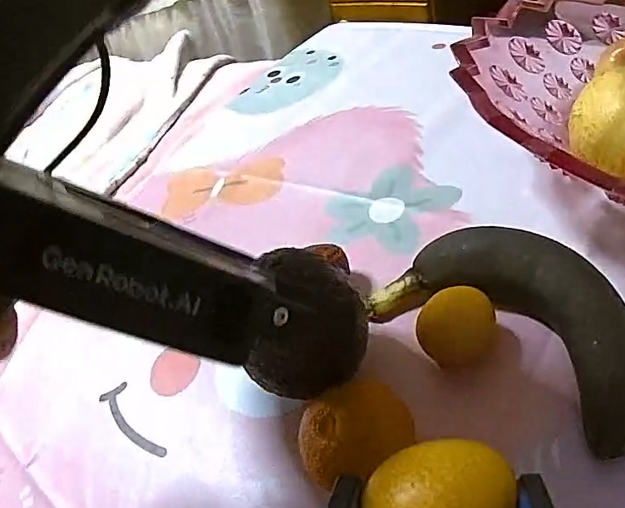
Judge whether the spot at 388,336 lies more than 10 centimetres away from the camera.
Yes
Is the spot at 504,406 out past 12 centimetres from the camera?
Yes
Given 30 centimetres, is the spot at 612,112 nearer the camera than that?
Yes
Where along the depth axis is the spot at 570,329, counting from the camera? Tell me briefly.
It's 18.5 centimetres away.
